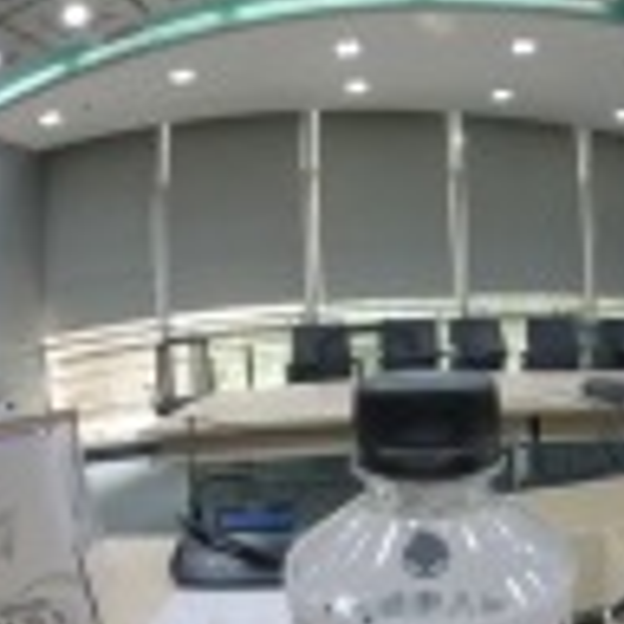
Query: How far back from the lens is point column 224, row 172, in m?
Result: Looks like 5.276 metres.
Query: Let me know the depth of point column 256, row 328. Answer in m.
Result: Approximately 5.255 metres.
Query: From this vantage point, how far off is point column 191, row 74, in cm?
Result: Approximately 411.1 centimetres.
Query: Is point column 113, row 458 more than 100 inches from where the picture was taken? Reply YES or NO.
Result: YES
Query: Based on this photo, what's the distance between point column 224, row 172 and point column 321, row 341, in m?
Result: Straight line: 1.934 metres.
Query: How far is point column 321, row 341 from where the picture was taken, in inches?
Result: Looks like 185.9 inches.
